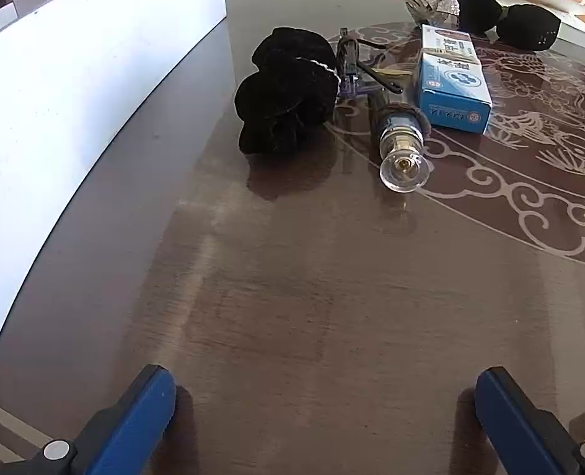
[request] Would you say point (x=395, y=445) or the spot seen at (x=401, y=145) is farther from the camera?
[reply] the spot seen at (x=401, y=145)
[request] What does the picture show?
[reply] A gripper's view of a shiny brown table with a pale swirl pattern, holding a fluffy black item, a clear-ended cylindrical object and a small blue and white box, beside a white panel.
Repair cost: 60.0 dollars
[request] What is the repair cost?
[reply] 60.0 dollars
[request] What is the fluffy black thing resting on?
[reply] the brown table
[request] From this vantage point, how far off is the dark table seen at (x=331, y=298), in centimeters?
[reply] around 14 cm
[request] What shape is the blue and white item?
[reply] a rectangular box
